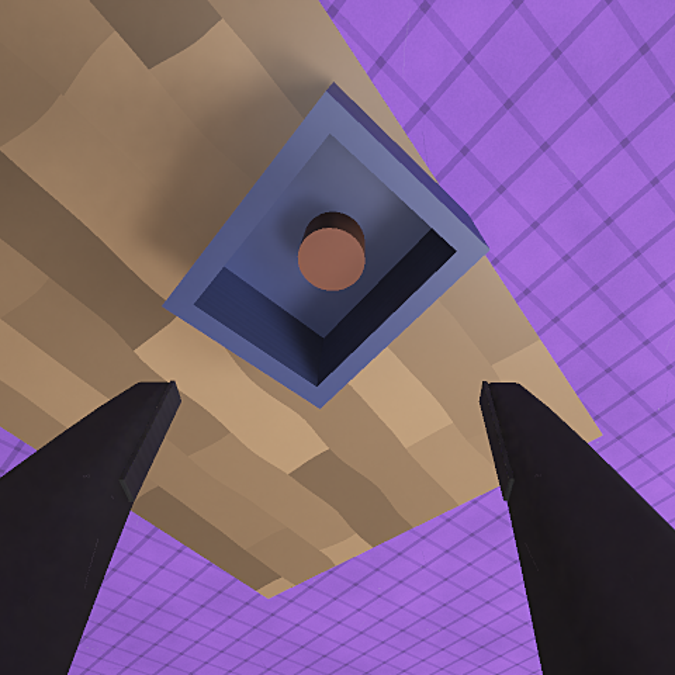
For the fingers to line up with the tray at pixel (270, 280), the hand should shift 3.5 centimeters left.
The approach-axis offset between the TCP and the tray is 9.9 centimeters.
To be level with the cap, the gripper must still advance 8.2 centimeters.
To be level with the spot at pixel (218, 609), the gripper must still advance 8.1 centimeters.
